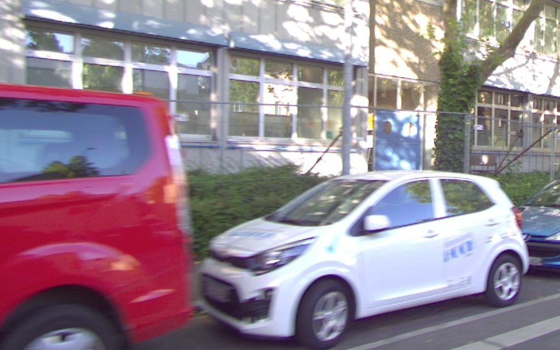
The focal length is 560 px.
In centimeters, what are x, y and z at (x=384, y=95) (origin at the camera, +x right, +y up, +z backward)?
(407, 297, -2127)

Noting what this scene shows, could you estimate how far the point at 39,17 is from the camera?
1170 cm

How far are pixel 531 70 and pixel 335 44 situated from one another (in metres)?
9.41

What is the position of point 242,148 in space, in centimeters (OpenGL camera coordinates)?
(-86, 64, -1406)

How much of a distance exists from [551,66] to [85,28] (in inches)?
676

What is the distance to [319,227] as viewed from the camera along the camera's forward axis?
490 cm

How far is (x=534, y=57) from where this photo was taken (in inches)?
801

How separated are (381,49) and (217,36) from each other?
235 inches

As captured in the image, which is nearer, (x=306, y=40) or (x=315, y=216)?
(x=315, y=216)

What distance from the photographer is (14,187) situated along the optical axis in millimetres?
3565

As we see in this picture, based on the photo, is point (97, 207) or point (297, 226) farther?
point (297, 226)

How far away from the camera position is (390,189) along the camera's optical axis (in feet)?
17.3

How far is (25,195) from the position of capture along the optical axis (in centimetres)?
357

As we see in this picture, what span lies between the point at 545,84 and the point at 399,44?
7181 millimetres

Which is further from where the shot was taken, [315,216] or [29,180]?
[315,216]

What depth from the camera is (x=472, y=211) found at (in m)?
5.72

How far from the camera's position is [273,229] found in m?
5.09

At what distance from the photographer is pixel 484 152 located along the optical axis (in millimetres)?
17799

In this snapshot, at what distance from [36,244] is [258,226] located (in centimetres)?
208

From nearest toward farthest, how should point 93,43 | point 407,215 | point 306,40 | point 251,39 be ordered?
1. point 407,215
2. point 93,43
3. point 251,39
4. point 306,40

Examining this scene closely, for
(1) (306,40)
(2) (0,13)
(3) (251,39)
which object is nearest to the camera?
(2) (0,13)

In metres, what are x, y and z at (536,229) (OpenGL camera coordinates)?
(3.55, -0.74, -7.33)

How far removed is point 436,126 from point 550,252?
258 inches
